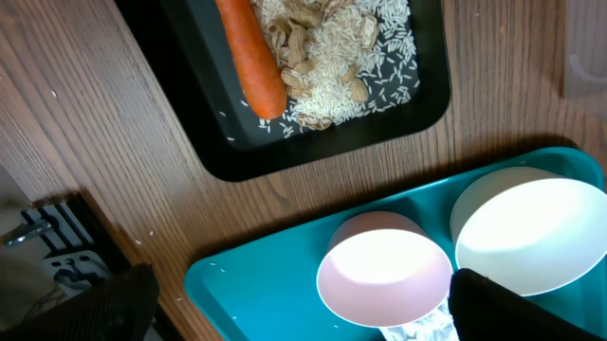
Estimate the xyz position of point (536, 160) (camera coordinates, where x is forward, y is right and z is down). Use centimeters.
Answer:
(25.8, 19.6, -0.9)

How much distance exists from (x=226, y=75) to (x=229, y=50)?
0.019 meters

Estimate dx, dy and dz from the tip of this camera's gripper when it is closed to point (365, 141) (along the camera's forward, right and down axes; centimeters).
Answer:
(13.7, 4.7, -5.6)

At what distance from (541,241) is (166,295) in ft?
1.335

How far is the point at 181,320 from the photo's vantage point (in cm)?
39.3

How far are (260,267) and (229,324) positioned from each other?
0.331ft

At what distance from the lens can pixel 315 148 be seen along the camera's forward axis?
0.811 ft

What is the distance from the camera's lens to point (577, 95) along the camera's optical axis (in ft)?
0.778

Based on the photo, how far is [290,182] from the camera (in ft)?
0.948

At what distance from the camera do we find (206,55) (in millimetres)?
237

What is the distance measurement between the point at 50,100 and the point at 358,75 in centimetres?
26.3

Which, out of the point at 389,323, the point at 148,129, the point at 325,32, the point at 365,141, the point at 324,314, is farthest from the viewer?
the point at 324,314

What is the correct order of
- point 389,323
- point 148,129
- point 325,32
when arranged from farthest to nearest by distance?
point 389,323 > point 148,129 > point 325,32

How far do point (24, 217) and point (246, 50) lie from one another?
28.2 cm

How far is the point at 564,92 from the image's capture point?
0.775 feet

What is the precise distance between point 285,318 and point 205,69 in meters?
0.297

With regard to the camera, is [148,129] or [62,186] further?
[62,186]

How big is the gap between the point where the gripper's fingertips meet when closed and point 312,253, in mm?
235

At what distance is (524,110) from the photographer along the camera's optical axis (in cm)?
24.5

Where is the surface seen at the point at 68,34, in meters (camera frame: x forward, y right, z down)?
(0.238, -0.184, -0.107)

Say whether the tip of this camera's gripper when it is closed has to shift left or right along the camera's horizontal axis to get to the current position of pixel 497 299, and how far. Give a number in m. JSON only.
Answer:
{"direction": "right", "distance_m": 0.047}

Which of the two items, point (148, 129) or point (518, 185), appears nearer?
point (518, 185)

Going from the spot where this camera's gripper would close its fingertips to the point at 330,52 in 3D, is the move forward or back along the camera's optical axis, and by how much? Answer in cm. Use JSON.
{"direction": "forward", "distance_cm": 12.2}

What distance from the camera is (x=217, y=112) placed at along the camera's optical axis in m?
0.256

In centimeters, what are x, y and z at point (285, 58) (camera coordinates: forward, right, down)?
(21.7, -1.4, -8.0)

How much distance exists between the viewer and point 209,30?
22.9 centimetres

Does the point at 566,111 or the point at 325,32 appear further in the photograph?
the point at 566,111
